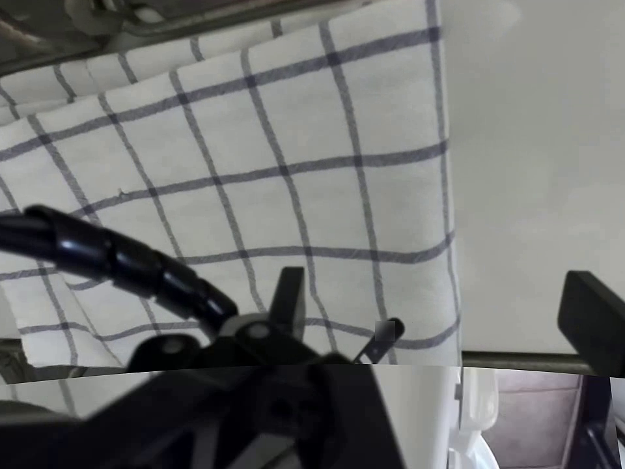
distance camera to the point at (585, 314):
0.14 m
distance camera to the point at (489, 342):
0.22 m
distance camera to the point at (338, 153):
0.20 m
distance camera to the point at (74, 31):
0.22 m
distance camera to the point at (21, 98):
0.24 m
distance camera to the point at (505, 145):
0.18 m
